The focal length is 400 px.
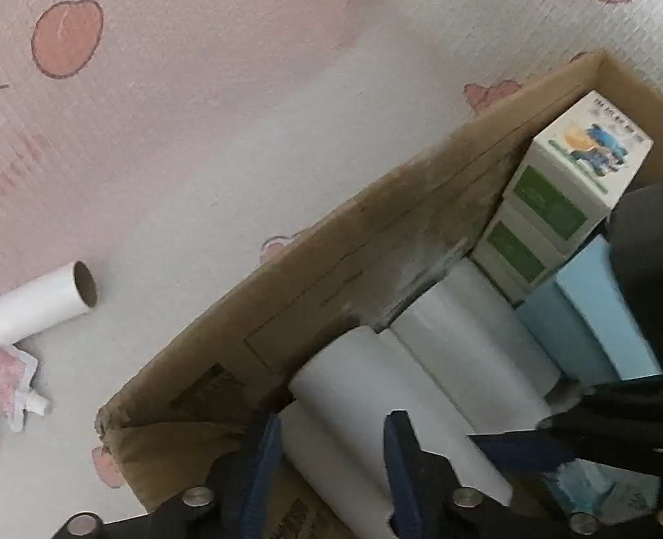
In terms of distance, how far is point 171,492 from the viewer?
8.6 cm

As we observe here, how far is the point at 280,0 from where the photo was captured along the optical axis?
0.293 m

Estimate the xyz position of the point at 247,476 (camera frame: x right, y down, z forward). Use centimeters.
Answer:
(-2.0, 4.7, 8.1)

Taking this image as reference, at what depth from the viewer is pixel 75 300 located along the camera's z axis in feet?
0.813

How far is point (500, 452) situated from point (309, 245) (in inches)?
4.97

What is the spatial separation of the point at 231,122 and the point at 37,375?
10.92 inches

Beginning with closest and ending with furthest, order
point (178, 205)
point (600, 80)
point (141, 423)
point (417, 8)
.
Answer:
point (141, 423), point (600, 80), point (417, 8), point (178, 205)

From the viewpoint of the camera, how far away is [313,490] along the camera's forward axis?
0.587ft

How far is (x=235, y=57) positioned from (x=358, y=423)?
313 millimetres

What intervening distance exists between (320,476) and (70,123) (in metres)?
0.316

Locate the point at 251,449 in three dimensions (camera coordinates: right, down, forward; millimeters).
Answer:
(-20, 45, 91)

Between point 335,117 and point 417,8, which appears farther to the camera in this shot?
point 335,117

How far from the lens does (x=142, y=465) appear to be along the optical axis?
0.085m

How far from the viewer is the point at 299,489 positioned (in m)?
0.164

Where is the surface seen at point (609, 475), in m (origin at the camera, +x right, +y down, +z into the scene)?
(0.175, 0.122, 0.176)

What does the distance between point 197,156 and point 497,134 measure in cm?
26.9

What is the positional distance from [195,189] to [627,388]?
0.322 meters

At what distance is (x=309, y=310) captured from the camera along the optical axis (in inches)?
5.02

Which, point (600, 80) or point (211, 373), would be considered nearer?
point (211, 373)

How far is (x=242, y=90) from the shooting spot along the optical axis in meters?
0.332

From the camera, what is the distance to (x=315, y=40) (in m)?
0.332

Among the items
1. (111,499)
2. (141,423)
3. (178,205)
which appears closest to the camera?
(141,423)

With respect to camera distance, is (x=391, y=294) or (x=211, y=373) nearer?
(x=211, y=373)
